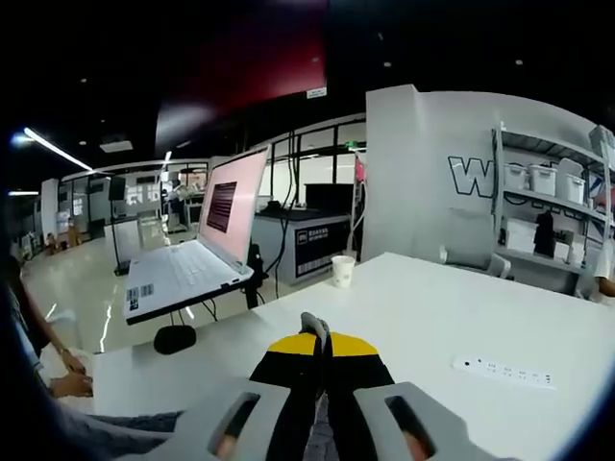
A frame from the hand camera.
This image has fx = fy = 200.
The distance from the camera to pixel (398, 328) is 44.9 cm.
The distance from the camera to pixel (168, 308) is 28.3 cm.
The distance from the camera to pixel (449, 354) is 32.3 cm.
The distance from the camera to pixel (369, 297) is 62.8 cm.
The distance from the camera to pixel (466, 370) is 26.3 cm.
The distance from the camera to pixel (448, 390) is 22.9 cm.
